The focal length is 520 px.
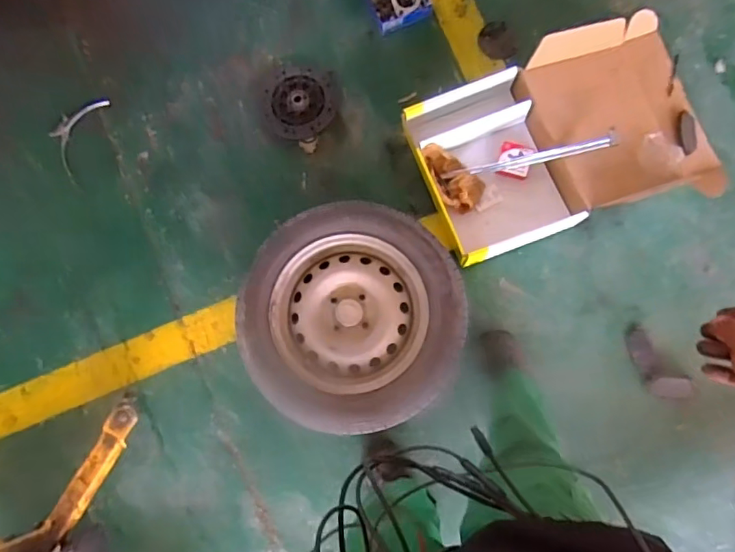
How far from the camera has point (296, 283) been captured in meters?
1.272

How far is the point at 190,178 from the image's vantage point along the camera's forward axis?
1.471 metres

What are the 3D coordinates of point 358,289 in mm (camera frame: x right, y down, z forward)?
(-23, 33, 1270)

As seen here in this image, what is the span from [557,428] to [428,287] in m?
0.474

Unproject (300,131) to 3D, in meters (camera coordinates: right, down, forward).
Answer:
(-0.190, -0.407, 1.463)

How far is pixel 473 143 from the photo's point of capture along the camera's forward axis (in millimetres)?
1379

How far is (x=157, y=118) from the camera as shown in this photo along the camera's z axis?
1506 millimetres

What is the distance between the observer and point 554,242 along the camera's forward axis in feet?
4.466

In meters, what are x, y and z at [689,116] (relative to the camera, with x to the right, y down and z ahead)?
(0.854, -0.422, 1.373)

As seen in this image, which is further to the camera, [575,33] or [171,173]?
[171,173]

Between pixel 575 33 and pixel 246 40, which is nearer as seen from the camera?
pixel 575 33

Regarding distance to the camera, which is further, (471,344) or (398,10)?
(398,10)

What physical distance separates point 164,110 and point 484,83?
913 millimetres

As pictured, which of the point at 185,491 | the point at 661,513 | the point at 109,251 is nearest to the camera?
the point at 661,513

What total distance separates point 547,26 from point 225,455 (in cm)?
146.7

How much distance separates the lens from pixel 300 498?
1293 mm

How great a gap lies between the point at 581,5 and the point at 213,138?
109.6 centimetres

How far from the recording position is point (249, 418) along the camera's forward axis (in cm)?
133.3

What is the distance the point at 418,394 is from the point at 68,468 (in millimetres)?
920

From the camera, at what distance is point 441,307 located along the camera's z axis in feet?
3.930

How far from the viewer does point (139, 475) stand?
1.317 m

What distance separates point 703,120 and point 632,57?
0.262 m

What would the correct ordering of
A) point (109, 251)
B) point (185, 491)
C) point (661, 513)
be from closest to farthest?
point (661, 513) < point (185, 491) < point (109, 251)
